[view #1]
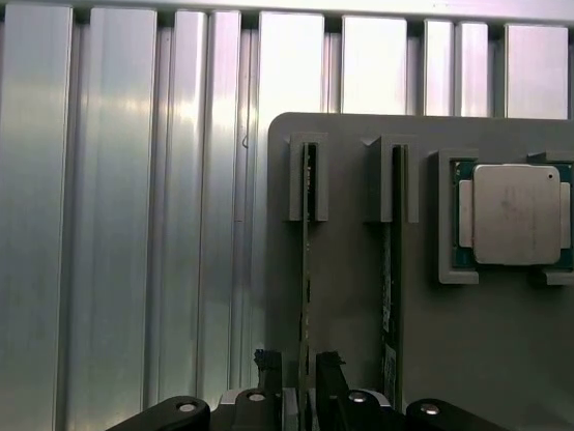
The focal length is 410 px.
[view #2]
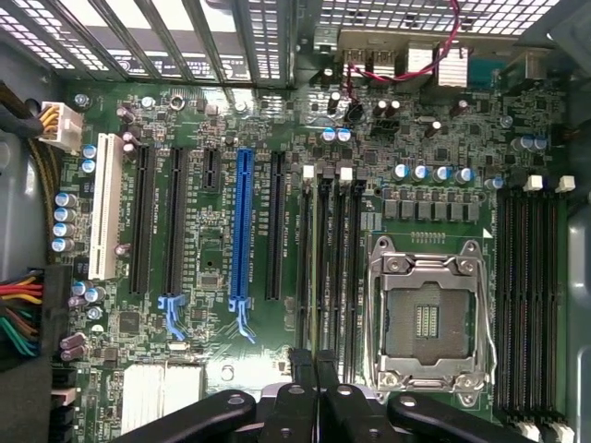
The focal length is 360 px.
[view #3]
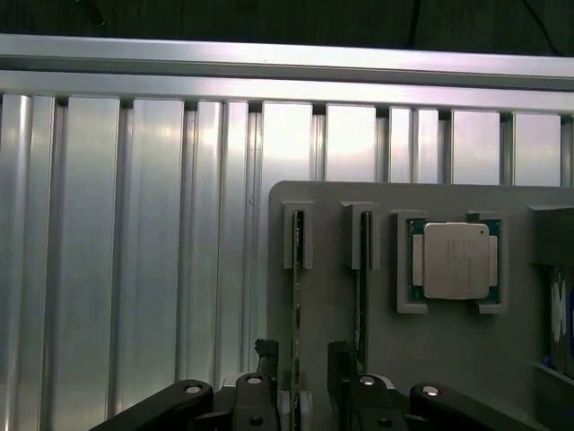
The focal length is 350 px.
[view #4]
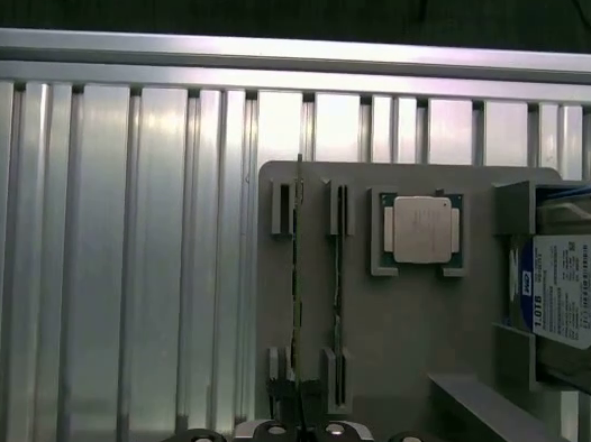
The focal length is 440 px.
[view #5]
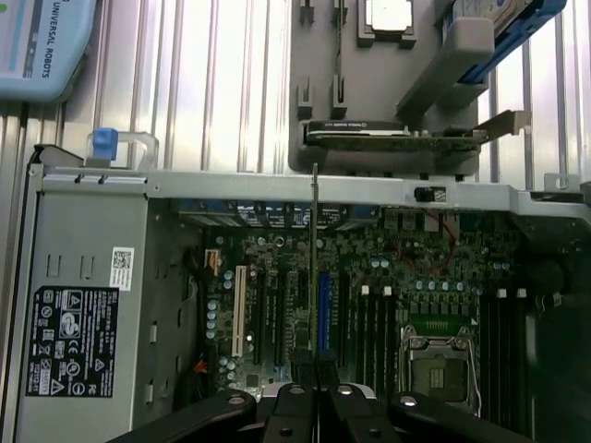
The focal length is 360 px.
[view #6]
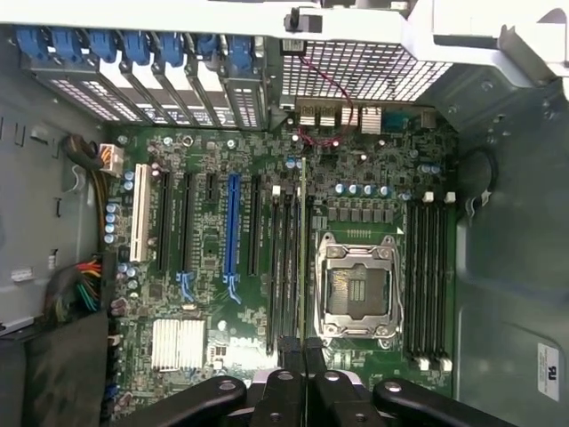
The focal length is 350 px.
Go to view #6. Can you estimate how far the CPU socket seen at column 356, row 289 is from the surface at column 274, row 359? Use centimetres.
9.6 cm.

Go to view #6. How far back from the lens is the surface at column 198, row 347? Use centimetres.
30.5 cm.

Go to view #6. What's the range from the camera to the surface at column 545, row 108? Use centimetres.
20.4 cm.

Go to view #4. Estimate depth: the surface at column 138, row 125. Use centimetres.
30.0 cm.

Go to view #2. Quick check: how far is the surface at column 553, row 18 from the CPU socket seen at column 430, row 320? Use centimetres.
17.1 cm.

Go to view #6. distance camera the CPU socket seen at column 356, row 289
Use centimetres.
31.4 cm.

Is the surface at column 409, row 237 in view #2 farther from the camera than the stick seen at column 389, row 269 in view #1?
Yes.

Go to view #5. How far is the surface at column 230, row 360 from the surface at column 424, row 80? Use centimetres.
31.6 cm.

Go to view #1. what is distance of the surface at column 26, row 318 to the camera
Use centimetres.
17.9 cm.

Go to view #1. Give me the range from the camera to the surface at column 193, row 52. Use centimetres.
18.8 cm.

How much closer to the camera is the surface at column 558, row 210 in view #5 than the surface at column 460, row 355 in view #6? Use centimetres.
6.9 cm.

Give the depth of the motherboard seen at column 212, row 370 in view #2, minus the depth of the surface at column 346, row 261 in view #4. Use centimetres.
-7.9 cm.

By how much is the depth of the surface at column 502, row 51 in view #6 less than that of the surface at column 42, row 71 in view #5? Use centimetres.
16.2 cm.

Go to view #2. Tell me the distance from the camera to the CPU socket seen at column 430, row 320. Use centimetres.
22.1 cm.

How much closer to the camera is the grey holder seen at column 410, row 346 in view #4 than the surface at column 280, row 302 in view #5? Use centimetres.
5.5 cm.

